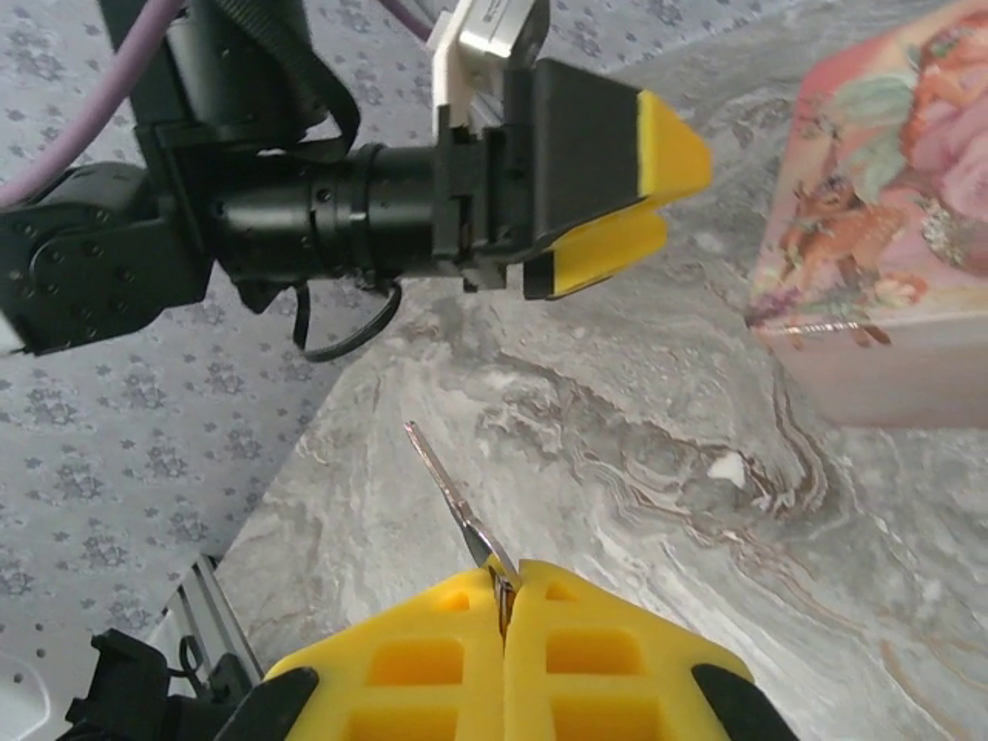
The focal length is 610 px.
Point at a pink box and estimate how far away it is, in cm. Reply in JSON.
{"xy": [896, 263], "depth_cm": 22.4}
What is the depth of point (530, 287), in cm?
31.2
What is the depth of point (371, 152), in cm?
23.3
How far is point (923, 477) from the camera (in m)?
0.257
